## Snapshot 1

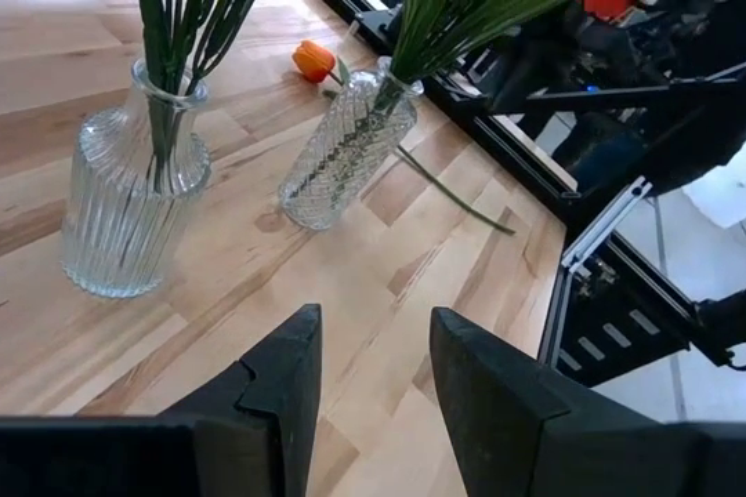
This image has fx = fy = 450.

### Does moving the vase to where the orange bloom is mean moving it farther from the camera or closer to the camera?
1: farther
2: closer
1: farther

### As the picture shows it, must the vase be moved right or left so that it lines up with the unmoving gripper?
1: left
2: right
2: right

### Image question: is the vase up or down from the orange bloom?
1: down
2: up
1: down

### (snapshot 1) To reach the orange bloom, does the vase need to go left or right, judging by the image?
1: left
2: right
2: right

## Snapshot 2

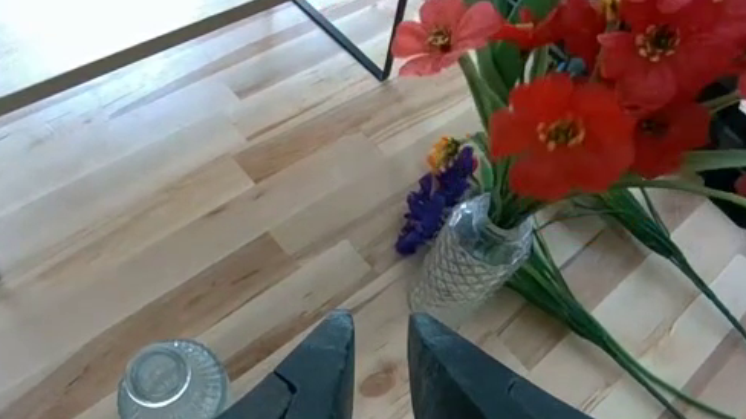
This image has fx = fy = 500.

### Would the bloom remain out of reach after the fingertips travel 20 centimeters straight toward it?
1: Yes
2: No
2: No

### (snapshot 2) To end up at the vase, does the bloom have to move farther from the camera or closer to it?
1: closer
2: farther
2: farther

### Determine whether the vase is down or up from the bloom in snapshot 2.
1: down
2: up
1: down

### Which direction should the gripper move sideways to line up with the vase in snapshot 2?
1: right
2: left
1: right

